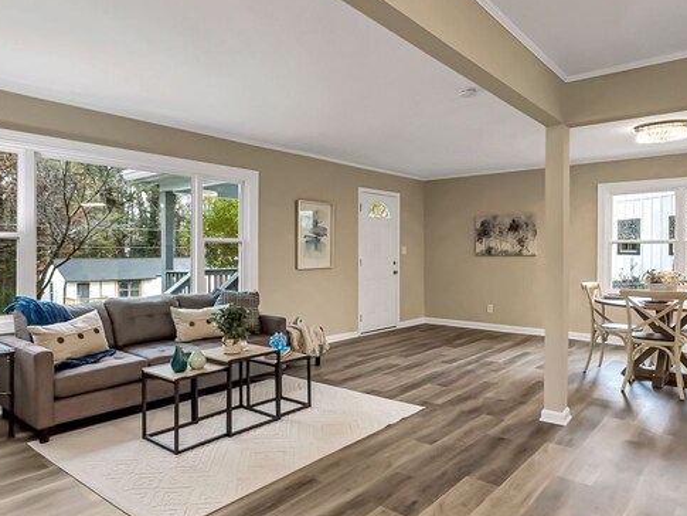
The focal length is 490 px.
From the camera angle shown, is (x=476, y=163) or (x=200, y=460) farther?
(x=476, y=163)

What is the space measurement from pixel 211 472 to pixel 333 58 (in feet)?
8.91

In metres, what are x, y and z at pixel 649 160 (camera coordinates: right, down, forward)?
(4.06, -1.29, 6.44)

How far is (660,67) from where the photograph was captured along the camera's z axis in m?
3.19

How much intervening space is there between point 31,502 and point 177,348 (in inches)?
44.7

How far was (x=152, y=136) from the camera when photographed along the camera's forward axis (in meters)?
4.79

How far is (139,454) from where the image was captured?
3051 mm

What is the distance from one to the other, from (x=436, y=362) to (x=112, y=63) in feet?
14.2

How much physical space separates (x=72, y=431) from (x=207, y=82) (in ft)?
8.97

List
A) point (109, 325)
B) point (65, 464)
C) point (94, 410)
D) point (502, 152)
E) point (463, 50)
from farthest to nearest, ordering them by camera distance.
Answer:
1. point (502, 152)
2. point (109, 325)
3. point (94, 410)
4. point (65, 464)
5. point (463, 50)

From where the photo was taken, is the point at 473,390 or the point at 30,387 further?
the point at 473,390

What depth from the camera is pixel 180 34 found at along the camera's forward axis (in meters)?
2.92

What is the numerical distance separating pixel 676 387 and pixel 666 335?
51 cm

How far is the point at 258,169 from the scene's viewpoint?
19.0 feet

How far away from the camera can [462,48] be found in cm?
234

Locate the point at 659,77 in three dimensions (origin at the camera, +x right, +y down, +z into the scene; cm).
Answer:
(208, -119, 320)

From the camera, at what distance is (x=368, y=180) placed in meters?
7.40

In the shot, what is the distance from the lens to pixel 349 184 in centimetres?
706

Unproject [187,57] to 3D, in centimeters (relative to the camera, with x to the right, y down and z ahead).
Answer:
(-105, -135, 325)

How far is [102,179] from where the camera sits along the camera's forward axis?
14.8 ft

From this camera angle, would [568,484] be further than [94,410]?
No

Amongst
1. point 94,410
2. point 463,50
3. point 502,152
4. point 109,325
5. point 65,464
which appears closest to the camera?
point 463,50

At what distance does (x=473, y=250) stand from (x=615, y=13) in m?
5.52
